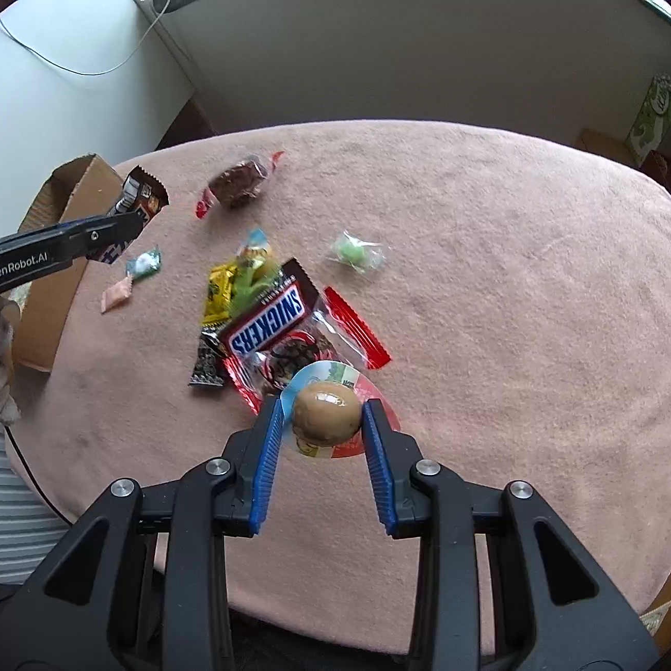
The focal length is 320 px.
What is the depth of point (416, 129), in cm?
22.6
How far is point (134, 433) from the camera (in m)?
0.21
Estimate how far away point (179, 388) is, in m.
0.21
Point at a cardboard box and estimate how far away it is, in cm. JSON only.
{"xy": [82, 187], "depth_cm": 25.0}
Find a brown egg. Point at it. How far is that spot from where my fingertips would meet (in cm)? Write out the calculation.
Where the fingertips would meet: at (320, 414), depth ≈ 12.9 cm
Brown egg: at (326, 409), depth ≈ 11.1 cm
Forward = object depth - fingertip depth = 11.1 - 12.9 = -1.8 cm
Right of the fingertips ≈ 0.2 cm
Down from the fingertips ≈ -0.7 cm
Straight-line distance = sqrt(forward^2 + right^2 + down^2) = sqrt((-1.8)^2 + 0.2^2 + (-0.7)^2) = 1.9 cm
